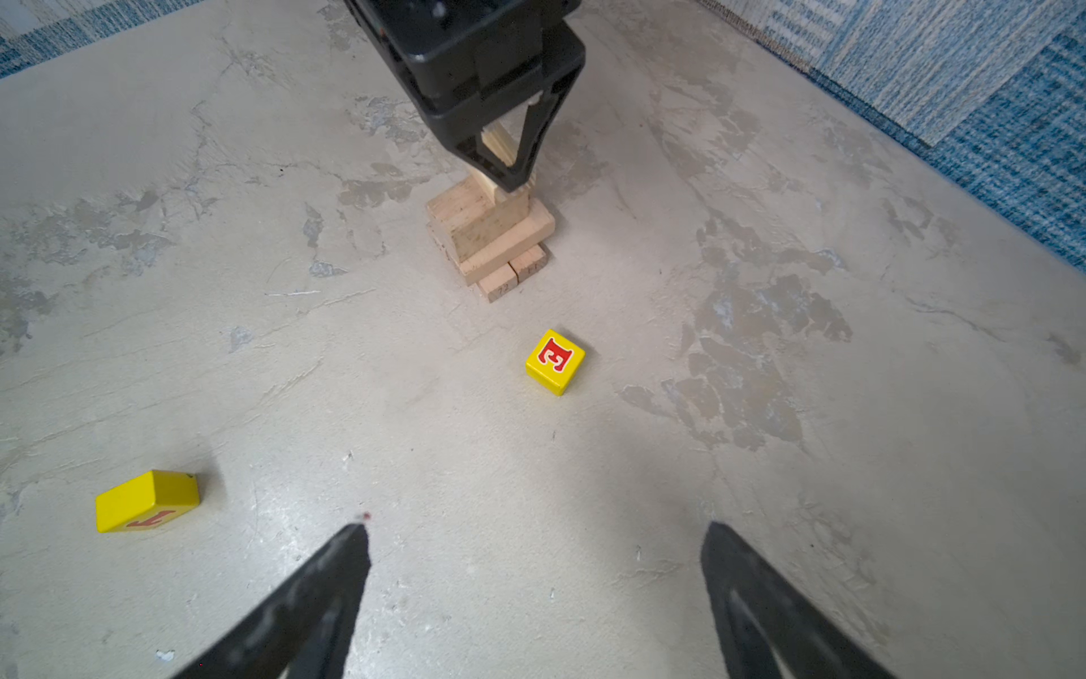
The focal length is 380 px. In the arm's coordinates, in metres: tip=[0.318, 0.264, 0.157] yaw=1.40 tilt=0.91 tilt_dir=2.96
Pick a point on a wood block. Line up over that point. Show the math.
Wood block: at (495, 284)
Spot straight below the gripper: (529, 536)
Offset right in the image ≈ -0.024 m
Offset up in the image ≈ 0.148 m
Image right, in the arm's axes = (cos(yaw), sin(yaw)) = (cos(1.40), sin(1.40)) = (0.170, 0.985)
Image up, in the arm's axes = (-sin(yaw), cos(yaw)) = (-0.985, 0.170)
Move = offset right × image right + offset up × image up = -0.024 × (0.170, 0.985) + 0.148 × (-0.985, 0.170) = (-0.150, 0.002) m
New position = tip + move = (0.318, 0.264) + (-0.150, 0.002) = (0.168, 0.266) m
Distance to move = √((-0.150)² + 0.002²) = 0.150 m
Lined up to begin with (within 0.02 m)? 0.150 ≥ 0.02, so no
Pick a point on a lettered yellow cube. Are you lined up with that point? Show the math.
Lettered yellow cube: at (149, 501)
Spot straight below the gripper: (529, 536)
Offset right in the image ≈ -0.200 m
Offset up in the image ≈ 0.017 m
Image right, in the arm's axes = (cos(yaw), sin(yaw)) = (cos(1.40), sin(1.40)) = (0.170, 0.985)
Image up, in the arm's axes = (-sin(yaw), cos(yaw)) = (-0.985, 0.170)
Move = offset right × image right + offset up × image up = -0.200 × (0.170, 0.985) + 0.017 × (-0.985, 0.170) = (-0.051, -0.194) m
New position = tip + move = (0.318, 0.264) + (-0.051, -0.194) = (0.267, 0.070) m
Distance to move = √((-0.051)² + (-0.194)²) = 0.201 m
Lined up (within 0.02 m)? 0.201 ≥ 0.02, so no
